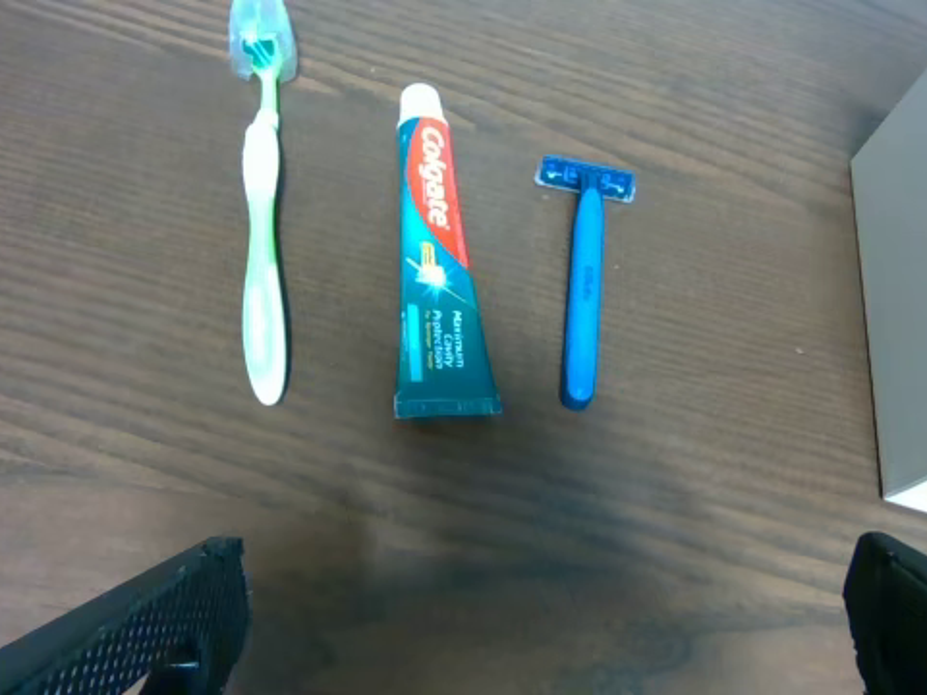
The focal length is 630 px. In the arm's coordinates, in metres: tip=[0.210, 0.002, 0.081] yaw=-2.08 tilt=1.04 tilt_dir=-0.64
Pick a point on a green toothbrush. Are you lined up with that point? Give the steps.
Green toothbrush: pixel (263, 39)
Going straight down, the gripper lands at: (458, 649)
Offset right in the image ≈ -0.099 m
Offset up in the image ≈ 0.224 m
Image right, in the arm's axes = (cos(yaw), sin(yaw)) = (cos(-2.08), sin(-2.08)) = (-0.487, -0.873)
Image up, in the arm's axes = (-sin(yaw), cos(yaw)) = (0.873, -0.487)
Move = offset right · image right + offset up · image up = -0.099 · (-0.487, -0.873) + 0.224 · (0.873, -0.487) = (0.244, -0.023) m
New position = tip + move = (0.210, 0.002) + (0.244, -0.023) = (0.454, -0.021) m
Distance to move = √(0.244² + (-0.023)²) = 0.245 m
Lined up (within 0.02 m)? 0.245 ≥ 0.02, so no
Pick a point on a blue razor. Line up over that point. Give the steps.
Blue razor: pixel (597, 182)
Going straight down, the gripper lands at: (458, 649)
Offset right in the image ≈ 0.045 m
Offset up in the image ≈ 0.181 m
Image right, in the arm's axes = (cos(yaw), sin(yaw)) = (cos(-2.08), sin(-2.08)) = (-0.487, -0.873)
Image up, in the arm's axes = (-sin(yaw), cos(yaw)) = (0.873, -0.487)
Move = offset right · image right + offset up · image up = 0.045 · (-0.487, -0.873) + 0.181 · (0.873, -0.487) = (0.136, -0.127) m
New position = tip + move = (0.210, 0.002) + (0.136, -0.127) = (0.346, -0.125) m
Distance to move = √(0.136² + (-0.127)²) = 0.186 m
Lined up already (within 0.02 m)? 0.186 ≥ 0.02, so no
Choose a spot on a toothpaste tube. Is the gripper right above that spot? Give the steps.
Toothpaste tube: pixel (447, 387)
Going straight down, the gripper lands at: (458, 649)
Offset right in the image ≈ -0.010 m
Offset up in the image ≈ 0.077 m
Image right, in the arm's axes = (cos(yaw), sin(yaw)) = (cos(-2.08), sin(-2.08)) = (-0.487, -0.873)
Image up, in the arm's axes = (-sin(yaw), cos(yaw)) = (0.873, -0.487)
Move = offset right · image right + offset up · image up = -0.010 · (-0.487, -0.873) + 0.077 · (0.873, -0.487) = (0.072, -0.029) m
New position = tip + move = (0.210, 0.002) + (0.072, -0.029) = (0.282, -0.027) m
Distance to move = √(0.072² + (-0.029)²) = 0.078 m
Lined up (within 0.02 m)? 0.078 ≥ 0.02, so no
